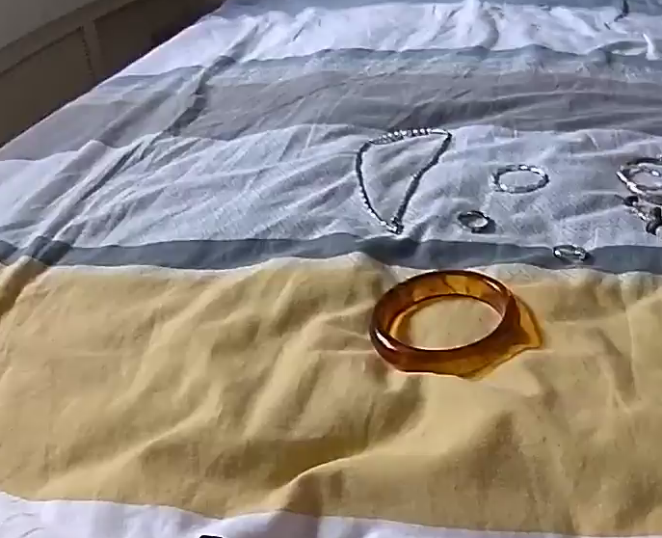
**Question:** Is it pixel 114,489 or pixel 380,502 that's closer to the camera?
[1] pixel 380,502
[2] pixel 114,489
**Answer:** 1

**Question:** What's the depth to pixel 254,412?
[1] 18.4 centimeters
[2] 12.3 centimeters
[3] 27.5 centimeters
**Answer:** 3

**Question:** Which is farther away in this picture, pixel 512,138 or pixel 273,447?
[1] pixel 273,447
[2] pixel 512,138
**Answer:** 2

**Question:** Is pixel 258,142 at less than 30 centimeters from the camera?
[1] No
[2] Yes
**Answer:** 1

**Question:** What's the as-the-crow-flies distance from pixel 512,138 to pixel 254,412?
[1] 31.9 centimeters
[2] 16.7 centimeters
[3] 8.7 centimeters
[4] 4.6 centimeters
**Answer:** 1

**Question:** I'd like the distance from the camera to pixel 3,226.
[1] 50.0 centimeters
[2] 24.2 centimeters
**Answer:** 1

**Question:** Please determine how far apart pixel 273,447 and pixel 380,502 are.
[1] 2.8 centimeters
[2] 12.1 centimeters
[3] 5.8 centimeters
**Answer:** 3

